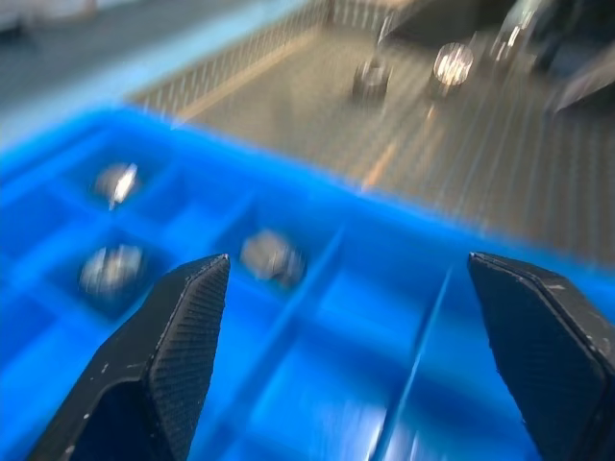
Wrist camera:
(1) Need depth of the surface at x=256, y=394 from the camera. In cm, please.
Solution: 15.1
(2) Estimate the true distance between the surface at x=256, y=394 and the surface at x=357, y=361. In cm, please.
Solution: 4.5
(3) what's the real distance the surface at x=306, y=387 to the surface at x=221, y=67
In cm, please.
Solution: 34.0
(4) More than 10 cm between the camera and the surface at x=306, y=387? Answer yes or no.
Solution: yes
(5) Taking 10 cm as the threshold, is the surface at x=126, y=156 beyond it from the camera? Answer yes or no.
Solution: yes
